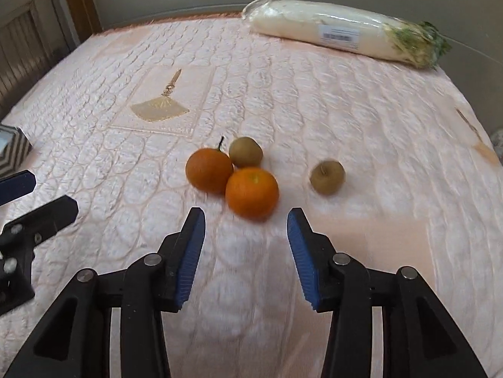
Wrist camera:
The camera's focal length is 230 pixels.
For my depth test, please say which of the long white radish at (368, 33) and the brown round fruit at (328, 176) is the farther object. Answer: long white radish
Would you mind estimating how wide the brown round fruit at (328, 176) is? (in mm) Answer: 25
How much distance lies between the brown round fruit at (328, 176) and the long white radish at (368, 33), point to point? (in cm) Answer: 24.4
